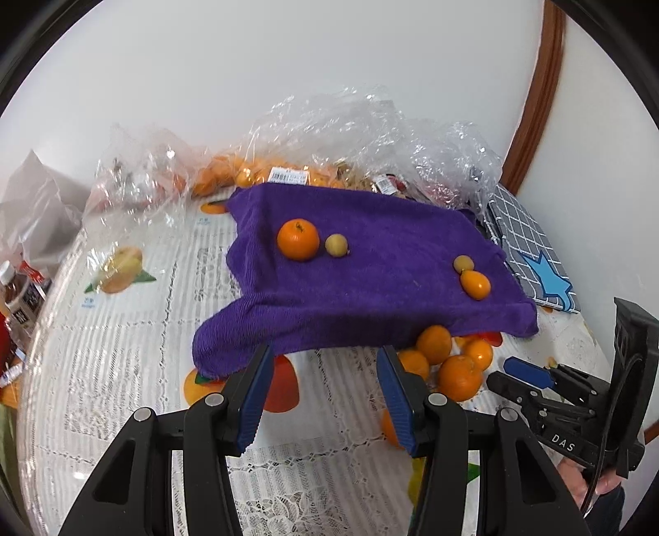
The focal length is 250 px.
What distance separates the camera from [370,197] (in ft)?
1.10

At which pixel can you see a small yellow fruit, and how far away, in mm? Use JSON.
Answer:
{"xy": [337, 245], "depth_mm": 260}

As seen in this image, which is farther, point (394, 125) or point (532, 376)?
point (394, 125)

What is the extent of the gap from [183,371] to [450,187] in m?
0.47

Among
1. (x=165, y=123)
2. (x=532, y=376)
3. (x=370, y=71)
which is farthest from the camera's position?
(x=370, y=71)

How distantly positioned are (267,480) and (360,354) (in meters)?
0.12

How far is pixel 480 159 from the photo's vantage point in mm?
337

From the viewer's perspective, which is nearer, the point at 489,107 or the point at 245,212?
the point at 245,212

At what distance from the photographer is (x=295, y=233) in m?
0.23

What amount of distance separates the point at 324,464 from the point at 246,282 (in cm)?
14.0

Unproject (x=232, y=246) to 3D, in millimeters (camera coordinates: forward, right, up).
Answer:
(218, -84, 36)

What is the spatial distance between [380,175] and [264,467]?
0.41 m

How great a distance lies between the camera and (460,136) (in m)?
0.30

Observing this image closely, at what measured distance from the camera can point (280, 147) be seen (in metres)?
0.35

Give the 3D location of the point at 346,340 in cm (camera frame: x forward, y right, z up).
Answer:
(19.6, 1.6, -4.3)

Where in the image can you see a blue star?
(550, 280)

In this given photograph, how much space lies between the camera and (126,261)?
0.21m

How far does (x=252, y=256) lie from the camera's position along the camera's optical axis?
0.20 meters

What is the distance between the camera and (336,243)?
10.23 inches

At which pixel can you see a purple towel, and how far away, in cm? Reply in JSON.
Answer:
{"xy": [371, 264], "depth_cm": 27.5}

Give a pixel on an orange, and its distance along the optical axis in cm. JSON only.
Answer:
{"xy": [297, 239], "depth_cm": 23.4}
